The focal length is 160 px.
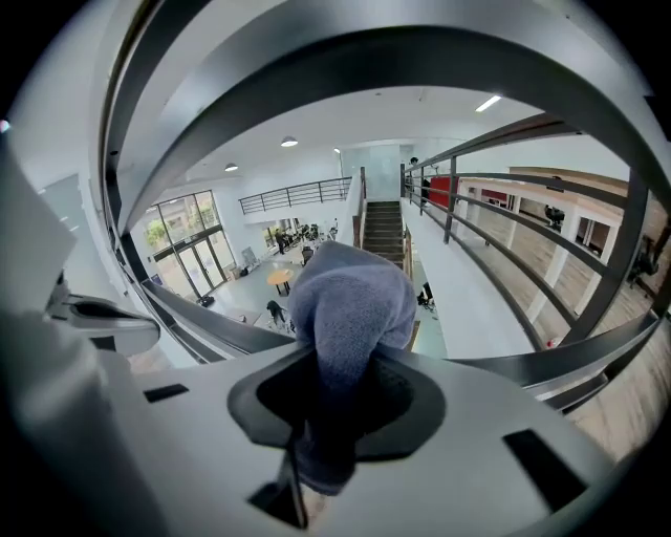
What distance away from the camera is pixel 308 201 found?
6305mm

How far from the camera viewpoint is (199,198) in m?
5.424

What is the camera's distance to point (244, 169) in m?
6.250

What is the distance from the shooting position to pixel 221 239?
669.9cm

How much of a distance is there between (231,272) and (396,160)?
9.161 meters

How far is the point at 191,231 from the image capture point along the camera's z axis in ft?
17.263

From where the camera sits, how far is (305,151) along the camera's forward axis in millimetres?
5439

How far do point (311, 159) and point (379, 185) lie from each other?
3.022 meters

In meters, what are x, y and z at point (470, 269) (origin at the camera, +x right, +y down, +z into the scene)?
(1.023, 0.045, 1.013)

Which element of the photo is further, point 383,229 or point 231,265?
point 231,265

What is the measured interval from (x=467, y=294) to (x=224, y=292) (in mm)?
8008

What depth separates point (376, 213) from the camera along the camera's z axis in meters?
5.191

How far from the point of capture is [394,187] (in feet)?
20.501

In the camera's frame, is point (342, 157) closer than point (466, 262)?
No

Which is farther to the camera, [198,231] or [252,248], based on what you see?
[252,248]

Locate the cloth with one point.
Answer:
(350, 303)

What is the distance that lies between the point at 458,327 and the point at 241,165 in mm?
8626

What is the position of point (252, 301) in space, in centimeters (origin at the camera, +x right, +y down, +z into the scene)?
(-322.8, 144.6, 545.2)
